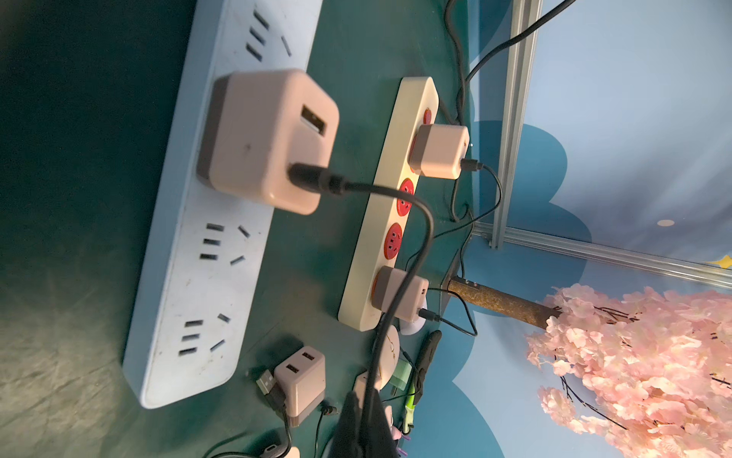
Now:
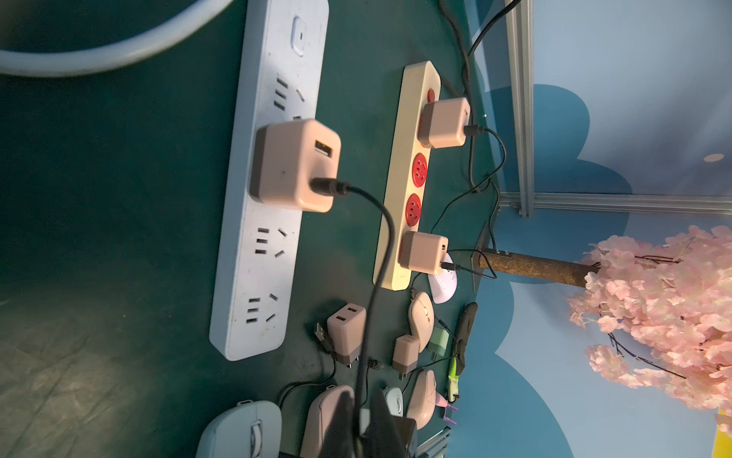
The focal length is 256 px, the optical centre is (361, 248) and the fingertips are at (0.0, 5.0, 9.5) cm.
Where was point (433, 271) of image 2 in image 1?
[410, 319]
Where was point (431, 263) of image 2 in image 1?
[409, 311]
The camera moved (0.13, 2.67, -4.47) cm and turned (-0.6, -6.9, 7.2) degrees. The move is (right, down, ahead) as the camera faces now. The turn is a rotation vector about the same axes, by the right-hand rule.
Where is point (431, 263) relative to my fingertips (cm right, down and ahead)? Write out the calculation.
Same point in image 1: (409, 311)
Lens distortion: small, but non-square pixels can throw off triangulation
Depth ≈ 27.1 cm
Right of the camera = (x − centre x) × depth ÷ focal length = (431 − 361) × 27.1 ÷ 256 = 7.4 cm
Down from the camera = (y − centre y) × depth ÷ focal length = (263 − 248) × 27.1 ÷ 256 = 1.6 cm
Offset = (right, down, depth) − fingertips = (7.4, 1.6, 27.1) − (0.0, 5.0, 9.5) = (7.4, -3.4, 17.6) cm
Is that point where the fingertips would close? no
